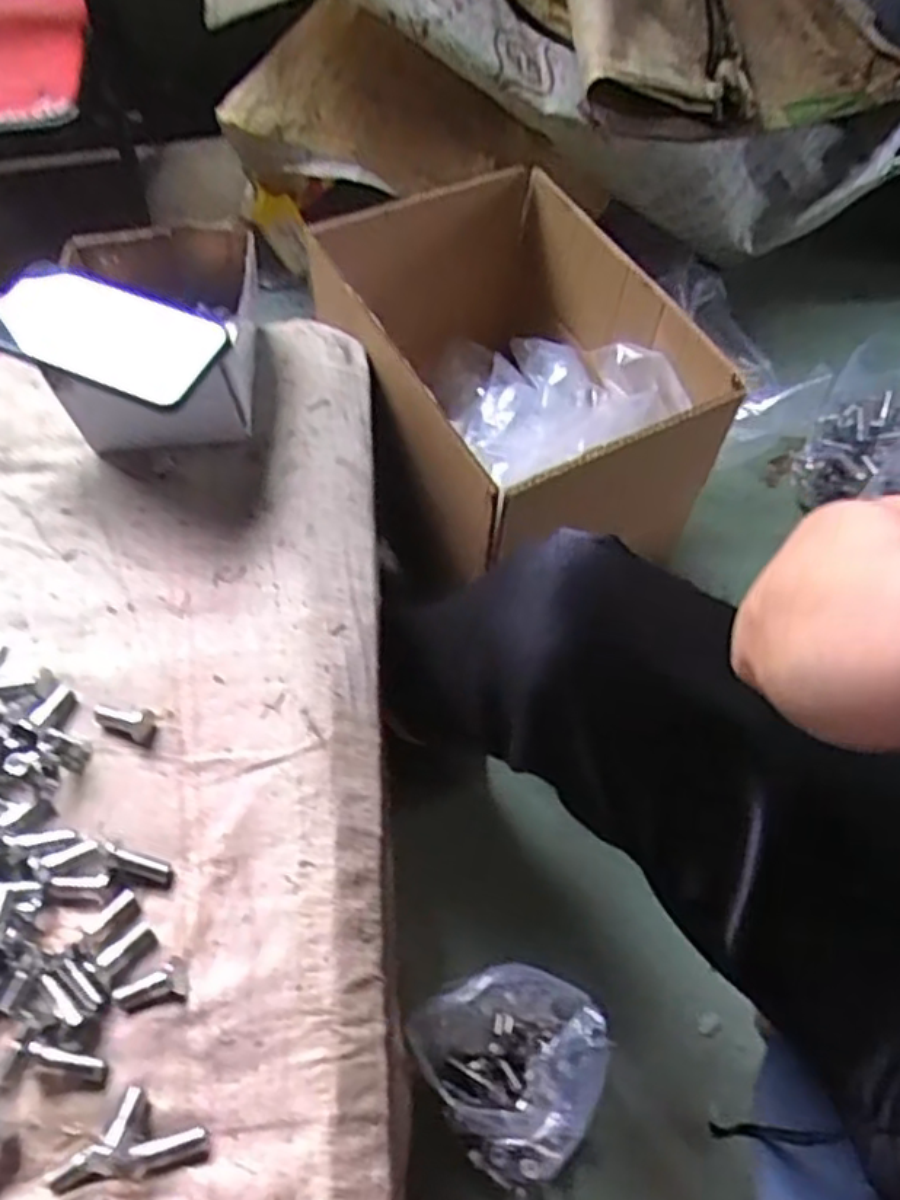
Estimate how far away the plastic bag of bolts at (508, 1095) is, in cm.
62.2
